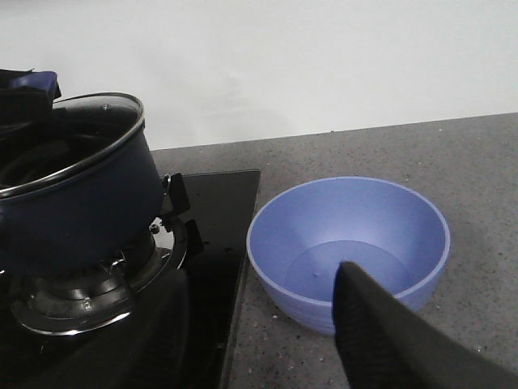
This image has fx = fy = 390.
Turned upside down by a half turn, would the image show the lid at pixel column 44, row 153 in its left half?
Answer: no
If the camera pans left, does the lid leave the frame later or earlier than whatever is at the centre right now?
Answer: later
If this photo were rotated a quarter turn clockwise, which part would the pot at pixel column 82, row 190 end up in, top or bottom?
Answer: top
If you faced the camera, which of your ears, left or right, would be farther from the pot at pixel column 82, row 190?
Answer: left
